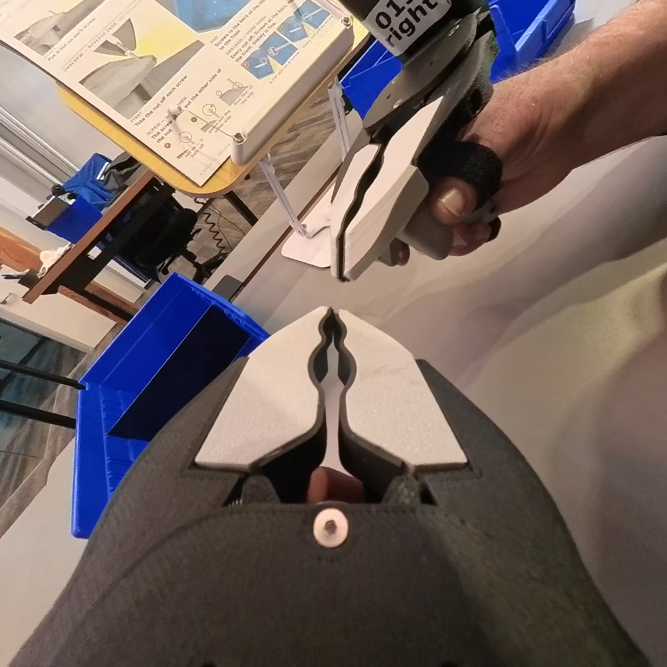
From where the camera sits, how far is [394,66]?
1.369ft

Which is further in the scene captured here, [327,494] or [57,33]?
[57,33]

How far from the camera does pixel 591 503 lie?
0.150 meters

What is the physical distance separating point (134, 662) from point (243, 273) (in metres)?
0.560

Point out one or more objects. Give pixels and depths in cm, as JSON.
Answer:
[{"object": "instruction board", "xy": [202, 72], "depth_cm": 31.8}]

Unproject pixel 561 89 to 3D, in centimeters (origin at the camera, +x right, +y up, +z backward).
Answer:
(12.1, 12.9, -14.9)

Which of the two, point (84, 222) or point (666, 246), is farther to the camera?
point (84, 222)

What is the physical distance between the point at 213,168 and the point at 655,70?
1.127 ft

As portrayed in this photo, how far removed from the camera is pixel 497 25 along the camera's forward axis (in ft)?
1.018

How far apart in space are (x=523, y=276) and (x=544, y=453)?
14.2 cm

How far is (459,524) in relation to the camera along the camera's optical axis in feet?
0.163

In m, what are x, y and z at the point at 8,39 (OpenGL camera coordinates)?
(-0.367, 0.332, -0.316)

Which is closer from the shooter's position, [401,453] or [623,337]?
[401,453]

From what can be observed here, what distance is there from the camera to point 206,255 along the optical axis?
3.020 m

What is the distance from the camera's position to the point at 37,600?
0.379 meters

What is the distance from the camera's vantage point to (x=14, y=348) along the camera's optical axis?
158.83 inches

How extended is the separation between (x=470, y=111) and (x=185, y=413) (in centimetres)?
16.3

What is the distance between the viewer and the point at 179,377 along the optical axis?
36.1cm
